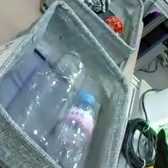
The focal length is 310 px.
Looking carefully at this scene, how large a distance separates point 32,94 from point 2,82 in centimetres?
5.9

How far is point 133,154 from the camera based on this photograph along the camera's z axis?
841mm

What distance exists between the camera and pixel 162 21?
2270mm

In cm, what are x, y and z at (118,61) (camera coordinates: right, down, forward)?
(7.8, -5.0, 69.8)

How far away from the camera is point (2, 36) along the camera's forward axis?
54.3 cm

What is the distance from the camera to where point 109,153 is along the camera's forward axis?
18.87 inches

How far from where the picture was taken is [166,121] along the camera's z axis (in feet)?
3.069

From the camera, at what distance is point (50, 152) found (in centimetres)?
48.1

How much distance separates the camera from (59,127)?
20.72 inches

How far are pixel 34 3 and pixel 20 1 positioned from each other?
40 millimetres

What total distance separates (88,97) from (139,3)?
43.5 cm

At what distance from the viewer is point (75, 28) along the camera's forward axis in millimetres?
554

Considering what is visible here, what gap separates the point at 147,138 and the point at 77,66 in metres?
0.434

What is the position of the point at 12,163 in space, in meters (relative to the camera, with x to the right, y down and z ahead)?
(-0.083, 0.095, 0.356)

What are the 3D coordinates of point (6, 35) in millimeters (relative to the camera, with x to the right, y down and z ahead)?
(-141, -87, 551)

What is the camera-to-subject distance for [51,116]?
0.525 m
